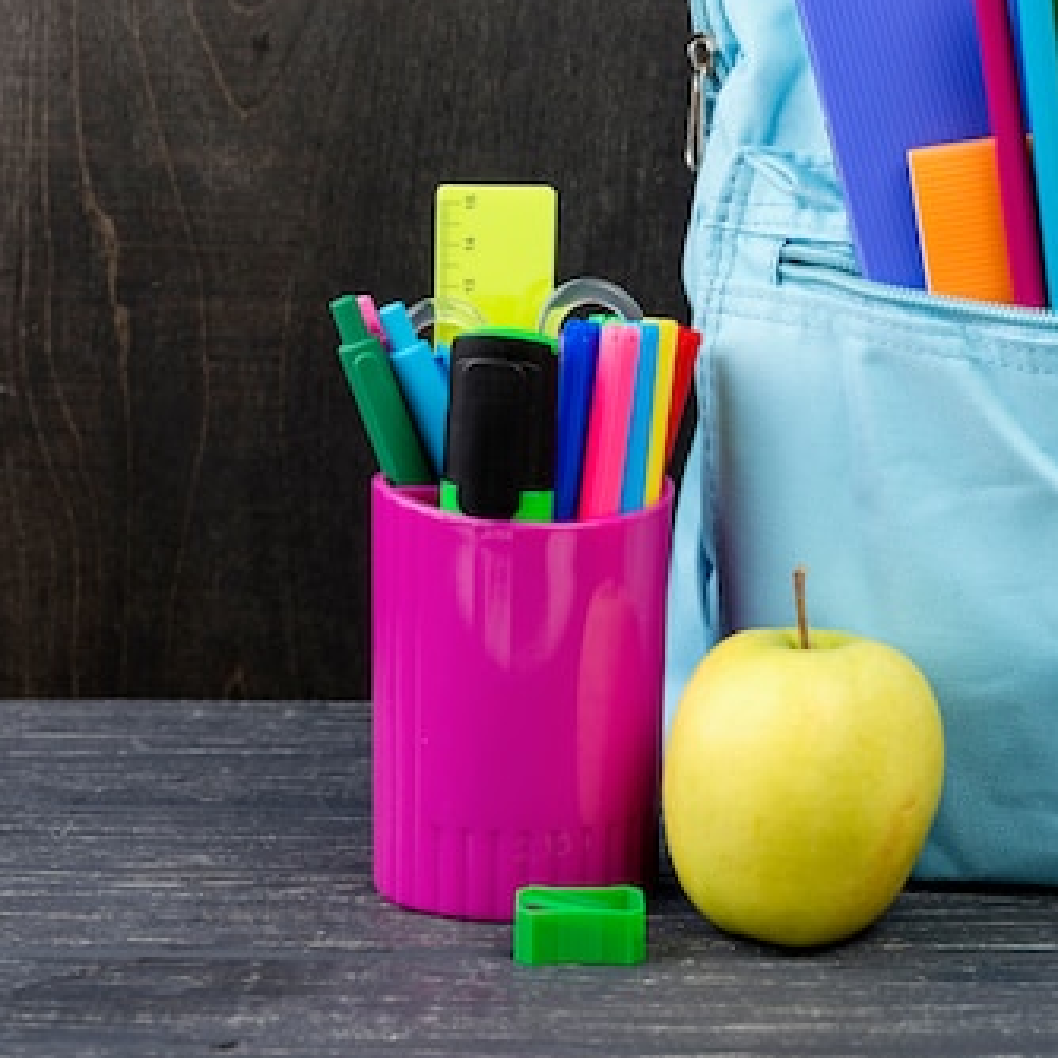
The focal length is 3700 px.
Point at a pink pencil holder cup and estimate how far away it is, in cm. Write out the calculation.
Location: (514, 701)
Opposite edges: (505, 920), (521, 524)
Apparent size = √((521 − 505)² + (920 − 524)²) = 396 px
Real size ≈ 10.7 cm
Depth = focal length × real size / apparent size = 3700 × 10.7 / 396 = 100.0 cm
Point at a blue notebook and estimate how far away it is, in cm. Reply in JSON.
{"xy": [939, 71], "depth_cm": 102.1}
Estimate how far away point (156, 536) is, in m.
1.252
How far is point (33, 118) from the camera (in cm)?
124.5
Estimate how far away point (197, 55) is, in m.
1.244
